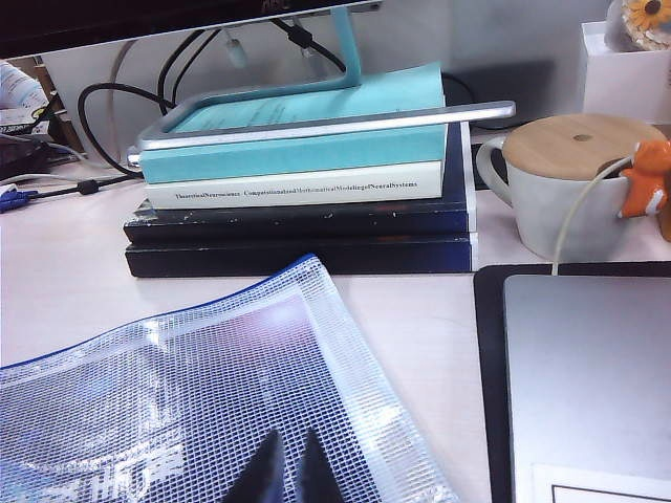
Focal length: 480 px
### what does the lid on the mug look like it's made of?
wood, by the look of it

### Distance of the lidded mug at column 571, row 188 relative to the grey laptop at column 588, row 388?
Just about 133 mm.

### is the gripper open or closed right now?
it looks nearly closed, with just a narrow gap between the dark tips.

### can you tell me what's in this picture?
it's a desk with a stack of books under a monitor stand, a clear mesh pouch in front, a white mug with a lid, and a flat silver device on the right.

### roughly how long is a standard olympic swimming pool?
50 metres

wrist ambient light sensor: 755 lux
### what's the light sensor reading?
755 lux

